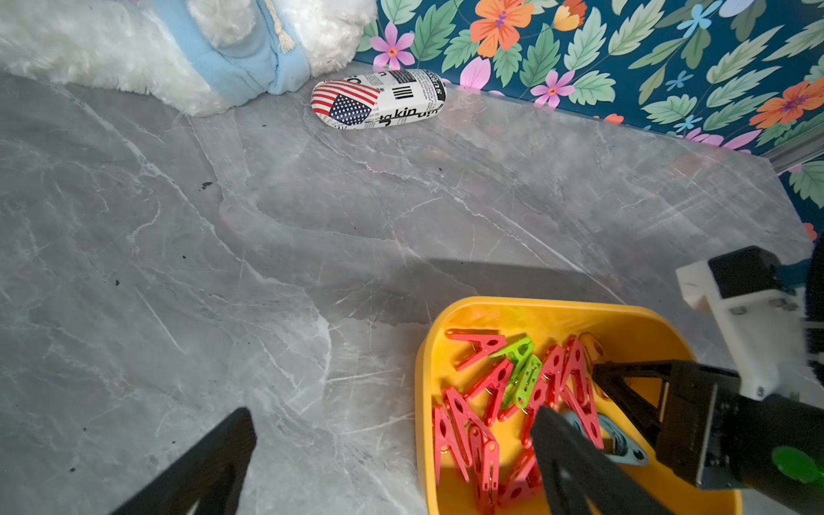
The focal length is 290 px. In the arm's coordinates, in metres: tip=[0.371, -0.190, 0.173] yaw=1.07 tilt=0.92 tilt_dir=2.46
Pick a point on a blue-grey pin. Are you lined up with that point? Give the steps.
Blue-grey pin: pixel (625, 450)
Spot straight below the gripper: (355, 409)
Gap right in the image ≈ 0.221 m
Gap up in the image ≈ -0.029 m
Image right, in the arm's axes = (cos(yaw), sin(yaw)) = (cos(1.07), sin(1.07)) = (0.480, 0.877)
Image up, in the arm's axes = (-sin(yaw), cos(yaw)) = (-0.877, 0.480)
Move = gap right · image right + gap up · image up = 0.221 · (0.480, 0.877) + (-0.029) · (-0.877, 0.480) = (0.132, 0.180) m
New position = tip + move = (0.371, -0.190) + (0.132, 0.180) = (0.503, -0.010) m
Distance to move = √(0.132² + 0.180²) = 0.223 m
Lined up (within 0.02 m)? 0.223 ≥ 0.02, so no
